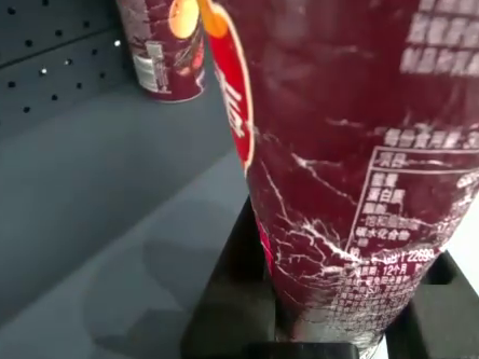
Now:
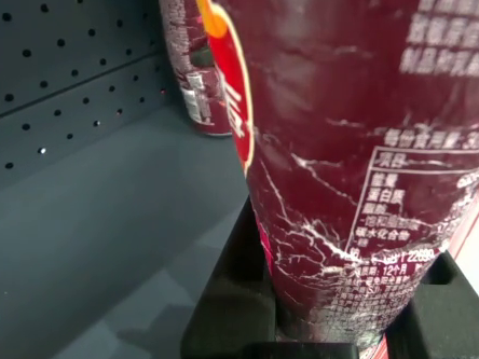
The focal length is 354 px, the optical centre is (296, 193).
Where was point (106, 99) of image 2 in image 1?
[63, 73]
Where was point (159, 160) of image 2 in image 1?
[120, 134]
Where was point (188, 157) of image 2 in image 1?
[150, 132]
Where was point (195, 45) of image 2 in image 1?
[155, 14]
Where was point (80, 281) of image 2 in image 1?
[37, 249]
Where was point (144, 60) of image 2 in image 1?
[102, 34]
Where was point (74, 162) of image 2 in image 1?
[32, 136]
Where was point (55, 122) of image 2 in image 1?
[9, 94]
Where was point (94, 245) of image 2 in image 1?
[52, 215]
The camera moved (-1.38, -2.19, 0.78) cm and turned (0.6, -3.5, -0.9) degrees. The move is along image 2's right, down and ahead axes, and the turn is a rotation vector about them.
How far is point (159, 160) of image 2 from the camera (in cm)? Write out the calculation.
Same point in image 1: (120, 134)
Lens distortion: small
Corrected for the turn = (120, 134) rotated by (-0.6, 3.5, 0.9) degrees = (147, 137)
Parallax in y = 137 - 160 = -23 px
Pixels from centre = 137 - 193 = -56 px
Depth = (focal length × move down - pixels from centre × move ahead) / parallax = (354 × (-2.19) - (-56) × 0.78) / (-23) = (-775.26 - (-43.68)) / (-23) = -731.58 / (-23) = 31.8 cm
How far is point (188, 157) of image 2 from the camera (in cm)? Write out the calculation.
Same point in image 1: (150, 132)
Lens distortion: small
Corrected for the turn = (150, 132) rotated by (-0.6, 3.5, 0.9) degrees = (176, 135)
Parallax in y = 135 - 157 = -22 px
Pixels from centre = 135 - 193 = -58 px
Depth = (focal length × move down - pixels from centre × move ahead) / parallax = (354 × (-2.19) - (-58) × 0.78) / (-22) = (-775.26 - (-45.24)) / (-22) = -730.02 / (-22) = 33.2 cm
